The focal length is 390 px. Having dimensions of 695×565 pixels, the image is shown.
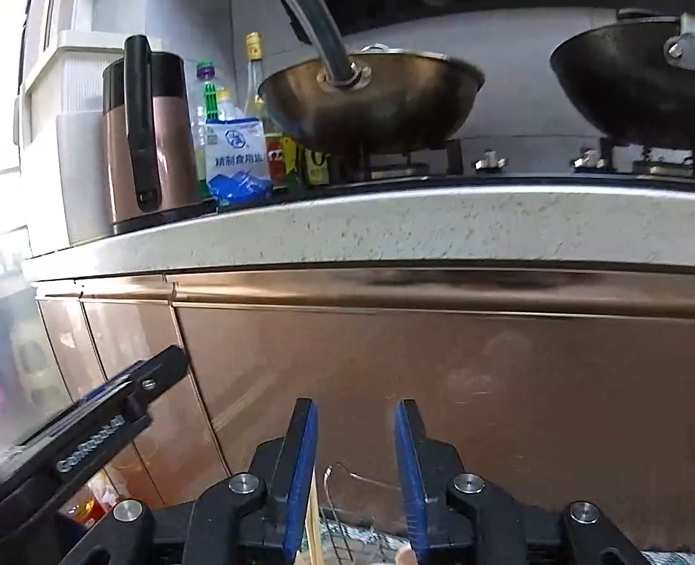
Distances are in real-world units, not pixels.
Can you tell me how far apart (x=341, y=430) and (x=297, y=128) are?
16.01 inches

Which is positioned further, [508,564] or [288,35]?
[288,35]

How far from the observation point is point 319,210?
0.271 meters

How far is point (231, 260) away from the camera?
32.1 cm

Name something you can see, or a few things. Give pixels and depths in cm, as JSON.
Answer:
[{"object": "overhanging worktop", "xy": [408, 229], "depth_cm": 24.6}]

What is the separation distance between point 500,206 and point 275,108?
1.315 feet

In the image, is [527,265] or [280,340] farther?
[280,340]

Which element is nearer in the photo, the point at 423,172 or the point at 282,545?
the point at 282,545

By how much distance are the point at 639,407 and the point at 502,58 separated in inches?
28.38

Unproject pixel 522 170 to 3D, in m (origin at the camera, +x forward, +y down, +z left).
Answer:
(0.712, -0.236, -0.357)

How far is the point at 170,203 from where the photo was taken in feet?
1.542

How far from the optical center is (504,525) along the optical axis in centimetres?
6.2

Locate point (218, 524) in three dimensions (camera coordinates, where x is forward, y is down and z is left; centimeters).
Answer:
(6.4, 4.8, 2.7)

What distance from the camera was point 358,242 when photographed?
265 millimetres

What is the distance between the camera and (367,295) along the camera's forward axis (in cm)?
28.0

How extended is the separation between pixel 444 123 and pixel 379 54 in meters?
0.150

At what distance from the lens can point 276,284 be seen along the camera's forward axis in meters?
0.313

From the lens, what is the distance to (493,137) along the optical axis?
2.358 feet
